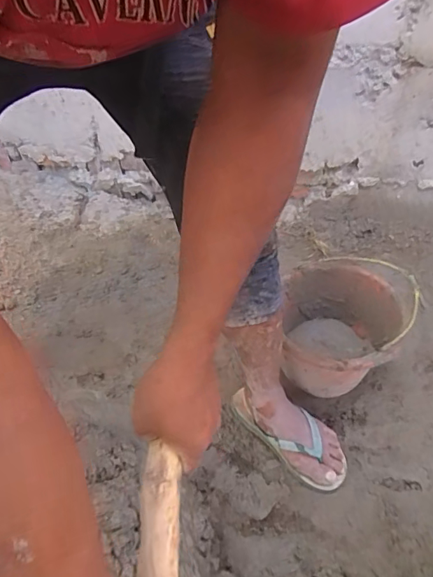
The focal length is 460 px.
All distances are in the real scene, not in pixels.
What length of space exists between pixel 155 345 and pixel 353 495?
1.713 ft

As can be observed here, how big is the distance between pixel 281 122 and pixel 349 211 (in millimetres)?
1138

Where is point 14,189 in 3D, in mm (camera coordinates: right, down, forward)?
(-623, -305, 1429)

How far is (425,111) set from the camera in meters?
1.187

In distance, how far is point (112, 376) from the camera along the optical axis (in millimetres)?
1020

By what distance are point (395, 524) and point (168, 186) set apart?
677mm

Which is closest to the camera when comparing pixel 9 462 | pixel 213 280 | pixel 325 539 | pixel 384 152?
pixel 9 462

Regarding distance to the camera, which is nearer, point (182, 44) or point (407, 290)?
point (182, 44)

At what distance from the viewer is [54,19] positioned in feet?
0.897

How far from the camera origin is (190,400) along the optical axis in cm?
40.7

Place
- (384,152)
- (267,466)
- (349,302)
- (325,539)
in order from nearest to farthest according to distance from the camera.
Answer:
(325,539)
(267,466)
(349,302)
(384,152)

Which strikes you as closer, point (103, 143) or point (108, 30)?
point (108, 30)

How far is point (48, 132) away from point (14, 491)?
49.06 inches

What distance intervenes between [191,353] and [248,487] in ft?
1.855

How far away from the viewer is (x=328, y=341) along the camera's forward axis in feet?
3.428

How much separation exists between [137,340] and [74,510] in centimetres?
77.6

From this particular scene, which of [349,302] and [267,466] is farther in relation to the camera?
[349,302]

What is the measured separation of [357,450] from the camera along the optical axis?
2.967ft

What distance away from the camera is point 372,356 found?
0.853m

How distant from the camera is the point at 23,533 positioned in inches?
11.47

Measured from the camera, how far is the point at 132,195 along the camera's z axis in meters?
1.433

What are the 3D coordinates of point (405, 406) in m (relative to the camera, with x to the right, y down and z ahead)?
(0.405, 0.252, 0.991)

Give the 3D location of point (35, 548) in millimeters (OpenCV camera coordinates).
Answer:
(-115, 165, 294)
